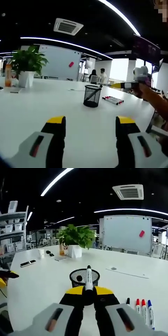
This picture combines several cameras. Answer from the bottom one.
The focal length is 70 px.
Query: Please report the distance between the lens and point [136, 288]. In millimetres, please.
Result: Point [136, 288] sits about 237 millimetres away.
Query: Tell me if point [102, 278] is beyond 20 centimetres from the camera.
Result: Yes
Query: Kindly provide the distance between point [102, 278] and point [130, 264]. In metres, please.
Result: About 0.327 metres, straight-line.
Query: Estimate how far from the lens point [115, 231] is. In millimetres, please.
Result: About 1184 millimetres.
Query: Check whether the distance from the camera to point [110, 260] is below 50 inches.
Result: Yes
